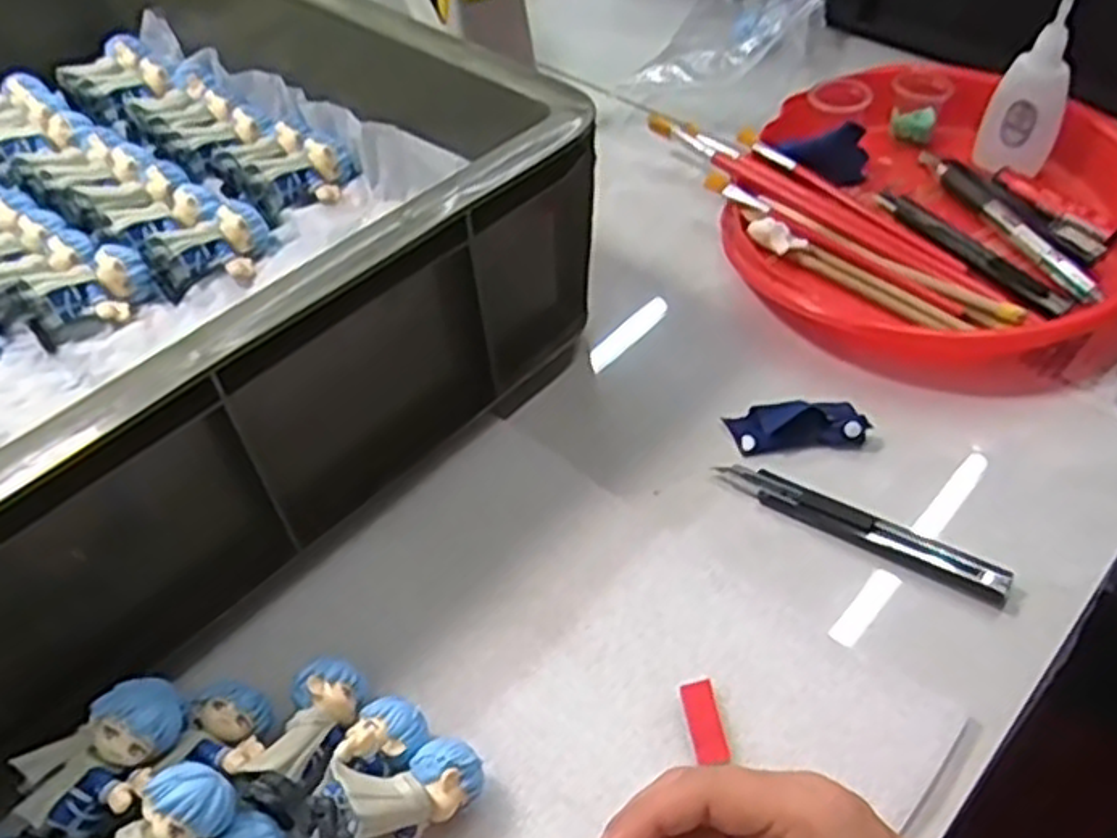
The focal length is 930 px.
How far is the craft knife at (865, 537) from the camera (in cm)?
42.1
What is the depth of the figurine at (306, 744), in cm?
35.1
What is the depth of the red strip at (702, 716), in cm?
36.6
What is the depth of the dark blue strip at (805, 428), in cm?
45.5
